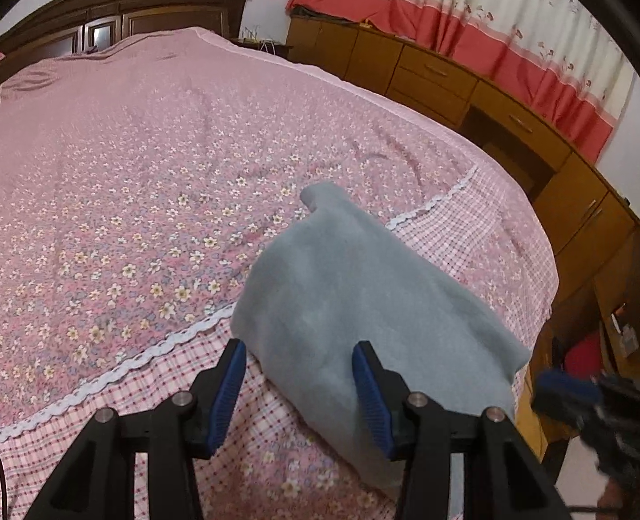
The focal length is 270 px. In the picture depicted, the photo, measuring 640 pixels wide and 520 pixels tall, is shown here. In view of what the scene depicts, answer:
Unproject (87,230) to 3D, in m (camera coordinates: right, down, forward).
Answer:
(-0.179, -0.027, 0.154)

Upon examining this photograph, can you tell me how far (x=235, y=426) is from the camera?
4.66 inches

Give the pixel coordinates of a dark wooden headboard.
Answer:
[108, 18]

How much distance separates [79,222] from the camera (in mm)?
156

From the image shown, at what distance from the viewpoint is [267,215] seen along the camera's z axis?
21.1cm

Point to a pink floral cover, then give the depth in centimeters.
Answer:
[130, 173], 20.8 centimeters

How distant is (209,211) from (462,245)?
246 millimetres

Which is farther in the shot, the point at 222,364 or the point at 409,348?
the point at 409,348

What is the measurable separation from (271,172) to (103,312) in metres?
0.191

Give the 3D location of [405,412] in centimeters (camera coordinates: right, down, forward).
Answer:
(2.7, 4.5, 7.1)

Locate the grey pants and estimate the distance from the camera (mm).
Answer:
[353, 293], 140 mm

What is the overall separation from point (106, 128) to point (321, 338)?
395 millimetres

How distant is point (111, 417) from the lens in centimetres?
5.3

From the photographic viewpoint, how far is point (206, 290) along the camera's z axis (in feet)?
0.534

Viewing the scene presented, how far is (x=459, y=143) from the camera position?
55.8cm

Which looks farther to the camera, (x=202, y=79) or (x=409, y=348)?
(x=202, y=79)

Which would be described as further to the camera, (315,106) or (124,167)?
(315,106)

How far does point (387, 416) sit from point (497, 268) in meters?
0.262

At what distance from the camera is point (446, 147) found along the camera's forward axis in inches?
18.69

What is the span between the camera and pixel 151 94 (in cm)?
36.9
